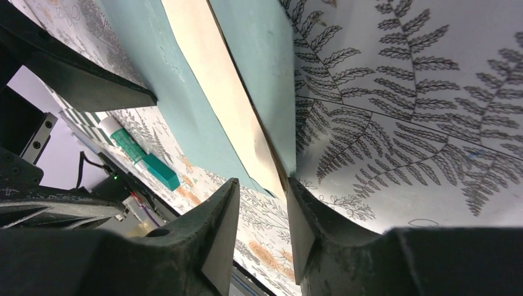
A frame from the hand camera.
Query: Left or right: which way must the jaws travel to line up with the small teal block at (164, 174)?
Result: left
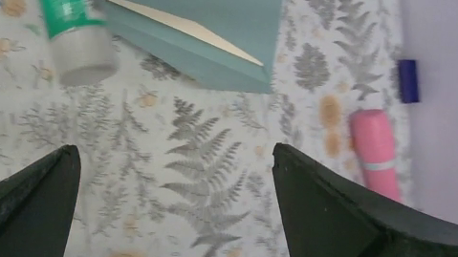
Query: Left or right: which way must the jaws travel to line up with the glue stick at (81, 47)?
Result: left
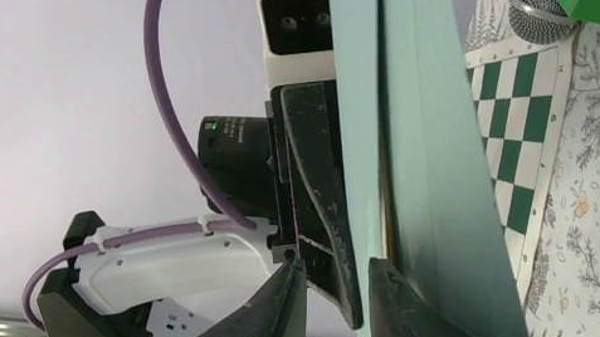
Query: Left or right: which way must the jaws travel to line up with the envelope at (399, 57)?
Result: right
